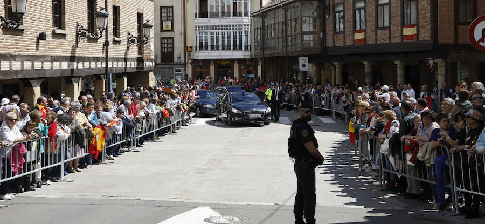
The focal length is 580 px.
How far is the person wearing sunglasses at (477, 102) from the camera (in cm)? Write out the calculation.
Opposite edges: (478, 93), (478, 111)
Real size ≈ 29.3 cm
Size in pixels = 111 - 93 = 18 px
Depth = focal length · real size / size in pixels = 580 · 29.3 / 18 = 944.1 cm
